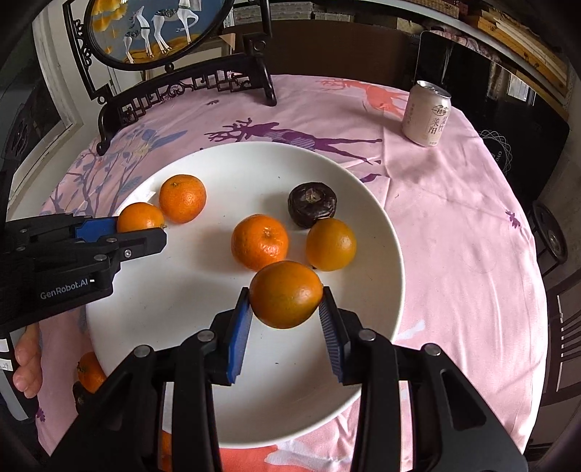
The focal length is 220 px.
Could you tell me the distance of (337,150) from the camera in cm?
25.0

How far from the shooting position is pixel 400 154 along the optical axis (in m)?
0.250

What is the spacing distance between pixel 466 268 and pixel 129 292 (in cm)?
30.8

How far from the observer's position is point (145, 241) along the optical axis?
0.126m

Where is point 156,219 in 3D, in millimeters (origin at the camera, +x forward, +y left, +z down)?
(146, 98, -13)

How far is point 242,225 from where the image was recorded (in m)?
0.149

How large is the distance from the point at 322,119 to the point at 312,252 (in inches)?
9.53

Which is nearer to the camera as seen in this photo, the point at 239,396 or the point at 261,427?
the point at 261,427

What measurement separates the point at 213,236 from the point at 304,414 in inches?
6.14

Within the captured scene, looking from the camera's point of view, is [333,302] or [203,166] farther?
[203,166]

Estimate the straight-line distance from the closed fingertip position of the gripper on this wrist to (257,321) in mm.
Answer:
38

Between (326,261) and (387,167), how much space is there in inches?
6.15

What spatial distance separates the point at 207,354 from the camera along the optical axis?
0.225 feet

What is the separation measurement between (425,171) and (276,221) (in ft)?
0.654

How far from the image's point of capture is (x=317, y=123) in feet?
0.963

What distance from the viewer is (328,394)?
104 mm

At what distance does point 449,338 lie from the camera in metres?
0.130

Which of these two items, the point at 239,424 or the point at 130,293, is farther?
the point at 130,293

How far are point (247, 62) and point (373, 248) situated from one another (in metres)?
0.400

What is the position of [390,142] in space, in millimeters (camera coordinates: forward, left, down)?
(265, -142, -131)

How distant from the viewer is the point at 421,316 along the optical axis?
14.4 centimetres

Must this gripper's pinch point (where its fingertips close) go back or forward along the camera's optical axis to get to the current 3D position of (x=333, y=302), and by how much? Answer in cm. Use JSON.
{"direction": "back", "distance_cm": 3.0}

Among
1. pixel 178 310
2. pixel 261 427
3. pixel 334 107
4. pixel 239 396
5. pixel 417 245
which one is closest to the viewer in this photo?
pixel 261 427

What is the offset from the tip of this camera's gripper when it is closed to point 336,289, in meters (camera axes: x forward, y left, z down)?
(0.029, -0.034, 0.002)

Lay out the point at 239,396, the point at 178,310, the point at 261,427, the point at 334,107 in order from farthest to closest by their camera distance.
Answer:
1. the point at 334,107
2. the point at 178,310
3. the point at 239,396
4. the point at 261,427

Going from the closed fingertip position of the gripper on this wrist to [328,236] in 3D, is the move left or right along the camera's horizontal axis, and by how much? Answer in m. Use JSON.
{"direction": "right", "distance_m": 0.026}

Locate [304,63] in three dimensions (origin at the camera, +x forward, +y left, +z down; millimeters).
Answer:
(795, -76, -793)
